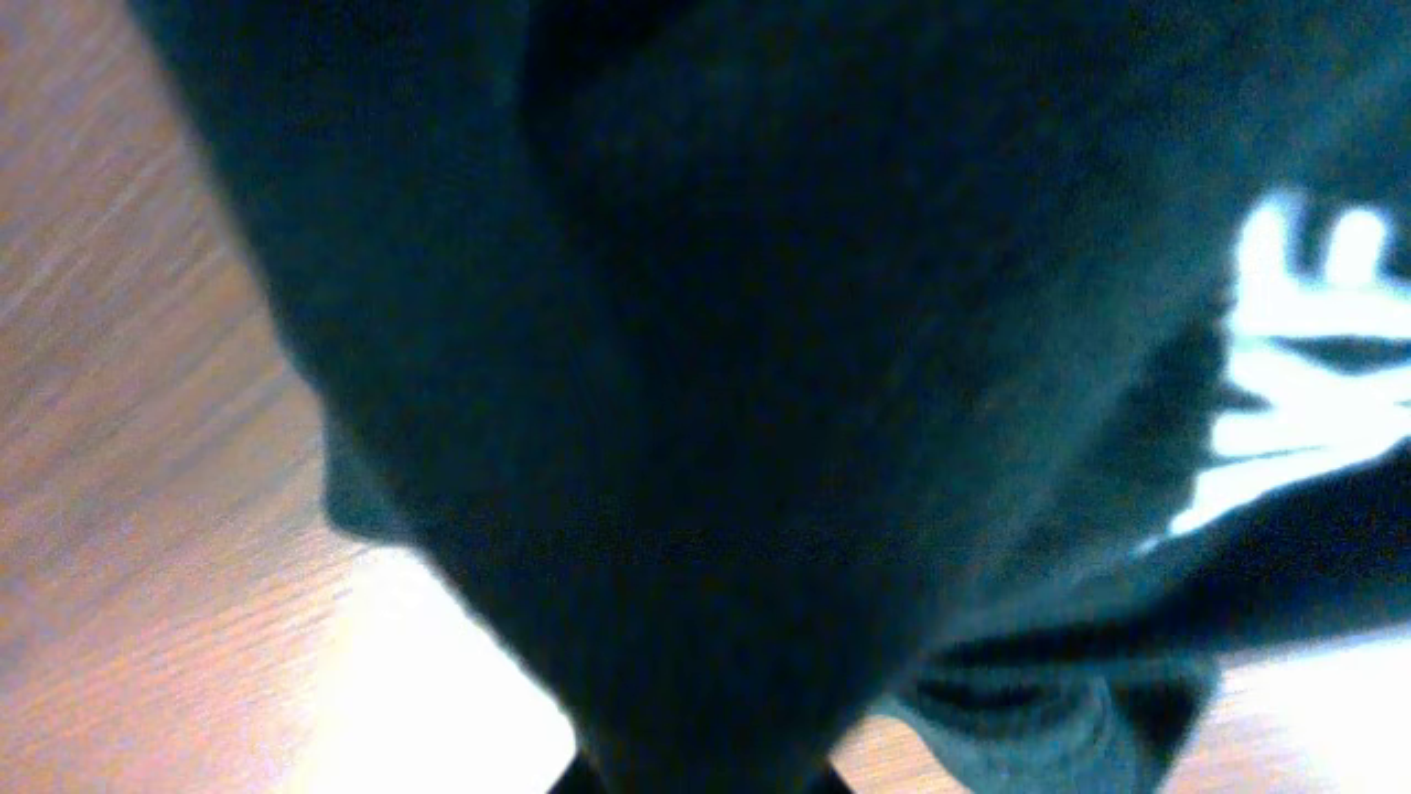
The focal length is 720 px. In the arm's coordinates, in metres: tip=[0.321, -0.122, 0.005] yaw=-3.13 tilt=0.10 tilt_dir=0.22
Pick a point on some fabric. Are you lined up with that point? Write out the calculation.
Fabric: pixel (752, 285)
Where the gripper would land: (710, 585)
Offset right in the picture ≈ 0.005 m
Offset up in the picture ≈ 0.047 m
Picture right, in the arm's axes = (cos(yaw), sin(yaw)) = (cos(-3.13), sin(-3.13)) = (-1.000, -0.012)
Picture up, in the arm's axes = (-sin(yaw), cos(yaw)) = (0.012, -1.000)
Move = offset right × picture right + offset up × picture up = 0.005 × (-1.000, -0.012) + 0.047 × (0.012, -1.000) = (-0.004, -0.047) m
Target = tip + move = (0.321, -0.122) + (-0.004, -0.047) = (0.317, -0.169) m
Length of the move = √((-0.004)² + (-0.047)²) = 0.047 m
Lined up (within 0.02 m)? 0.047 ≥ 0.02, so no
